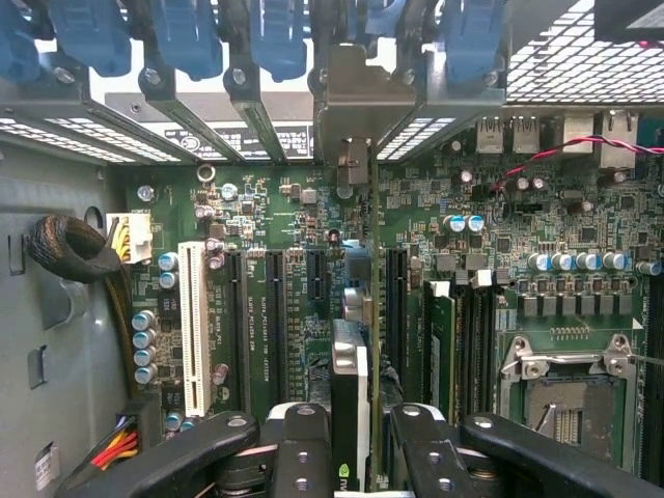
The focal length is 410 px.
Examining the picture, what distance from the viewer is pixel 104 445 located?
17.5cm

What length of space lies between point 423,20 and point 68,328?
17.3 cm

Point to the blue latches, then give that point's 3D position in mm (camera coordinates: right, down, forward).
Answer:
(175,36), at (-32, -45, 83)

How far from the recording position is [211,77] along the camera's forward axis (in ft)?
0.31

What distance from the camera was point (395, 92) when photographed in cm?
10.1

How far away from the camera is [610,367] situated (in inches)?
8.54

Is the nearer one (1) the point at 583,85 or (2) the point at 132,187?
(1) the point at 583,85

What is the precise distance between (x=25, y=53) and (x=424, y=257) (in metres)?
0.18

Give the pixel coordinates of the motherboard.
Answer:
[499,206]

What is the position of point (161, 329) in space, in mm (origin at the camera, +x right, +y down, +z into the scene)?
(-87, 39, 209)

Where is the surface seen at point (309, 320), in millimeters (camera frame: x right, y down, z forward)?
(-11, 35, 213)

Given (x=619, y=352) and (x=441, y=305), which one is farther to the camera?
(x=619, y=352)

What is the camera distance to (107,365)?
0.647ft

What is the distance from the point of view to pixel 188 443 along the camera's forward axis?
8.6cm

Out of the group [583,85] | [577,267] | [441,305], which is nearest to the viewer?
[583,85]

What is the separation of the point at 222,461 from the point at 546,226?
0.642 ft

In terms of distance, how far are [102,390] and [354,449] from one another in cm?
13.3

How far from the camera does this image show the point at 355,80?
0.325 feet

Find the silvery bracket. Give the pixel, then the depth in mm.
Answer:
(363, 98), 100 mm

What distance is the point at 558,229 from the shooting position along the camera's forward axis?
0.703ft
